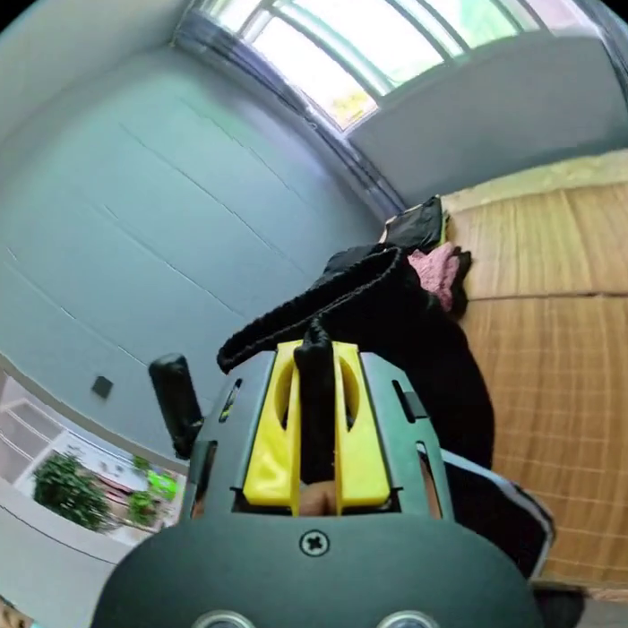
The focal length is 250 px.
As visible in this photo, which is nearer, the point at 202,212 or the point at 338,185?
the point at 202,212

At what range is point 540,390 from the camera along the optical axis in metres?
0.47

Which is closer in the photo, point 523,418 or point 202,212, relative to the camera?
point 523,418

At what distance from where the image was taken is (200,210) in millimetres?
1487

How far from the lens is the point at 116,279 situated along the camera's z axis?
3.784 feet

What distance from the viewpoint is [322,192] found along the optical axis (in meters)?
2.14

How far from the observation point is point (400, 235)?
1265 mm

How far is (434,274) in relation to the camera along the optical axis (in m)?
0.85

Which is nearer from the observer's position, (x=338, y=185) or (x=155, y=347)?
(x=155, y=347)

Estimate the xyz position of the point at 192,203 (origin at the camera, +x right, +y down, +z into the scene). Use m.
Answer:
(-0.777, -0.731, 1.461)

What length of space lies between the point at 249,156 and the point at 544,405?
223.7 centimetres

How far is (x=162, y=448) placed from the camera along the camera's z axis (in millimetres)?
1141

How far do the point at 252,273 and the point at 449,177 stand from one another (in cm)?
178.9

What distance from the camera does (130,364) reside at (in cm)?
113.5

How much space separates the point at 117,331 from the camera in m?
1.12

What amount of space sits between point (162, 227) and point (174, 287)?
38.8cm

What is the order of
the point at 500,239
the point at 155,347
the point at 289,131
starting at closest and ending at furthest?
the point at 500,239
the point at 155,347
the point at 289,131

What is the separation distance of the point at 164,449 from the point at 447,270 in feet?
5.45

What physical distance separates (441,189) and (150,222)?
2.24m

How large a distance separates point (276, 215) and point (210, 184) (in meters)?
0.52

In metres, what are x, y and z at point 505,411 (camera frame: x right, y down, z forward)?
(0.509, 0.237, 0.510)

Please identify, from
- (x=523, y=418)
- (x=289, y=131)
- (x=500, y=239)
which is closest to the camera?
(x=523, y=418)

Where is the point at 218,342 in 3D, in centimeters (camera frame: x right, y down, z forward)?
(-57.1, 15.8, 142.7)
